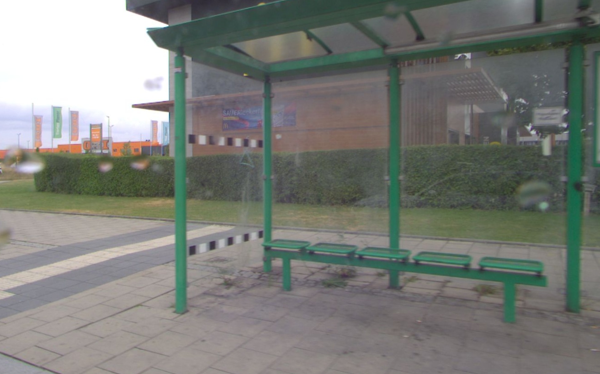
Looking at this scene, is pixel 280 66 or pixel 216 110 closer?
pixel 280 66

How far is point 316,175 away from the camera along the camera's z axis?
12071mm

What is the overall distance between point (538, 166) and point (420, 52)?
7.03 meters

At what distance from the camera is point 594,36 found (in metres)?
3.88

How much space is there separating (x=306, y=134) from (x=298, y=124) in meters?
0.56

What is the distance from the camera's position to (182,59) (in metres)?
3.84

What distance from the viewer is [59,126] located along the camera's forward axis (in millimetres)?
62389

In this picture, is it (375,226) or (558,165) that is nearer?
(375,226)

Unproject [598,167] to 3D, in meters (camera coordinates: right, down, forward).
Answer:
(2.40, -0.16, 3.84)

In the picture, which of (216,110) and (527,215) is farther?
(216,110)

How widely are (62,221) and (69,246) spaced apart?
3531 mm

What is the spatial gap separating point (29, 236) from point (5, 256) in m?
1.62

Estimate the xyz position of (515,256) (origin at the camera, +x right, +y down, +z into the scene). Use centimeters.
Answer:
(275, 86, 604)

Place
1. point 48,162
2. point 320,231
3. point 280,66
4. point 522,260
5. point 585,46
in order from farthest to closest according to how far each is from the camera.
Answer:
point 48,162 → point 320,231 → point 522,260 → point 280,66 → point 585,46

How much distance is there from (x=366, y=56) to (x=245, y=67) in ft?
4.09

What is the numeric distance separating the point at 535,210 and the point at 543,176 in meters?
0.70

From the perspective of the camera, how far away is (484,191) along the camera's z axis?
405 inches

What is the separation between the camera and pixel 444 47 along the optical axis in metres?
4.02

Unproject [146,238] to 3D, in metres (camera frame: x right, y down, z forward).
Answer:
(-2.69, 0.87, 7.69)

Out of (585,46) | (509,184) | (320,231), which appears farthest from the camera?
(509,184)

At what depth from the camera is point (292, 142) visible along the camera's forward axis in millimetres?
19194

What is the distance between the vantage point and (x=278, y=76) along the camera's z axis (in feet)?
17.2

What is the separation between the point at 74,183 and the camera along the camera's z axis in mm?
17284
